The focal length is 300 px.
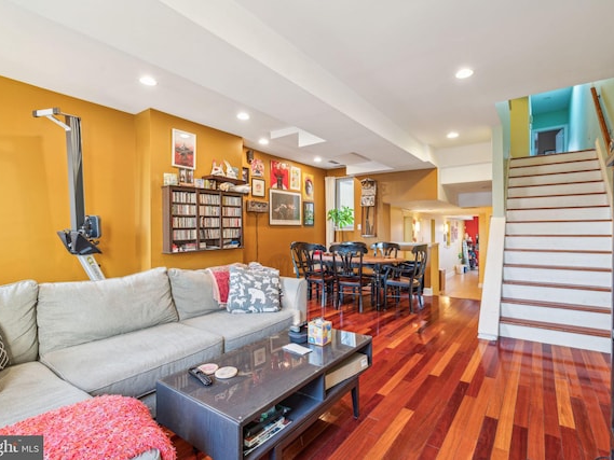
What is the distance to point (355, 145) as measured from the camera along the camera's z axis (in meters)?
4.09

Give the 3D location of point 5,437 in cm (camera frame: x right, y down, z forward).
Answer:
(-103, 72, 107)

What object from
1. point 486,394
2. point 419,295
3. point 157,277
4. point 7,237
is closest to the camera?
point 486,394

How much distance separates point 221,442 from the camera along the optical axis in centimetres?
121

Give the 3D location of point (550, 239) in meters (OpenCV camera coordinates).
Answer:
(3.11, 0.12, 3.79)

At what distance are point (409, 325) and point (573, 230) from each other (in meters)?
2.44

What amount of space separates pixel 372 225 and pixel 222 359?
16.0ft

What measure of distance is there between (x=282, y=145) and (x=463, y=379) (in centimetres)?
428

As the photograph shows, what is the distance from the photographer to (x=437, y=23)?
2067 millimetres

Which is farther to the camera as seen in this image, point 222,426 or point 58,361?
point 58,361

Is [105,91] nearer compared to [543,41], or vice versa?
[543,41]

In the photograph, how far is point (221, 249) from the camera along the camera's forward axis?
4465mm

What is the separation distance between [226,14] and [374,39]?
1.08 metres

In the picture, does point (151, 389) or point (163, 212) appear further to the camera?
point (163, 212)

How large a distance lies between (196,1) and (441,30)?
5.39 feet

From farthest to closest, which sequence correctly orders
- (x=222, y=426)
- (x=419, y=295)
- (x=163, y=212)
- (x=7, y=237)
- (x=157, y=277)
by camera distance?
(x=419, y=295) → (x=163, y=212) → (x=7, y=237) → (x=157, y=277) → (x=222, y=426)

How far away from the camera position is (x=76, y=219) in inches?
121

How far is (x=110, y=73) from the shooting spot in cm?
286

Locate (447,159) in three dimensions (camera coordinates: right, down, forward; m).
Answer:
(2.54, -1.27, 5.42)

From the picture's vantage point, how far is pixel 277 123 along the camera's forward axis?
4155 millimetres

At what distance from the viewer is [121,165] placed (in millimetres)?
3813

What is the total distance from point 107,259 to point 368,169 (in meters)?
4.53

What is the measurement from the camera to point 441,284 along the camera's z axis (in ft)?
20.4
